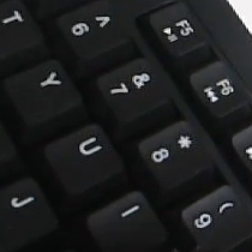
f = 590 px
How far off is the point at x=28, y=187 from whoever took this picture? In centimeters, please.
Looks like 13.2cm.

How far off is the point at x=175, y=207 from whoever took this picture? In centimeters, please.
Looks like 13.5cm.

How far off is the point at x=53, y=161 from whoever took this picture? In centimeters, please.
Looks like 13.4cm.

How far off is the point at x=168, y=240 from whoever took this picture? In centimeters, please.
Looks like 13.2cm.

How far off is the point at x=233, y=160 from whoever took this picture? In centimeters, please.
Looks like 14.0cm.

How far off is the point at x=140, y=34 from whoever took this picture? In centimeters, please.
Looks like 15.4cm.

